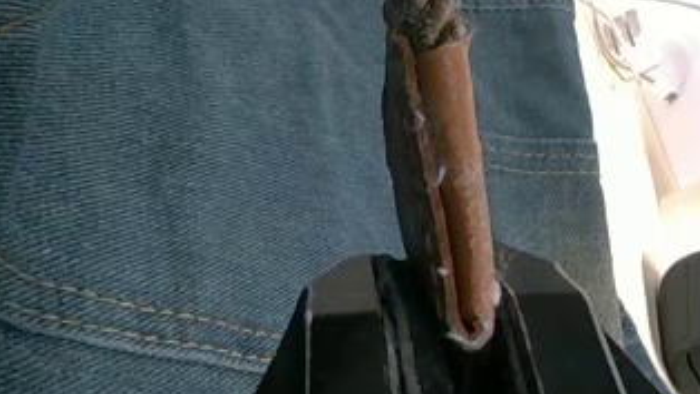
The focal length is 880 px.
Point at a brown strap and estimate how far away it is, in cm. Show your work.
Pixel: (433, 132)
Endpoints: (423, 53), (456, 338)
Size in the image = sqrt((456 - 423)^2 + (338 - 53)^2) = 287 px
True size: about 2.3 cm
Distance = focal length * true size / size in the image = 880 * 2.3 / 287 = 7.1 cm
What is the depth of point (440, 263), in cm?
7.1
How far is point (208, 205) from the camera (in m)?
0.198
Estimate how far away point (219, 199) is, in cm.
20.3
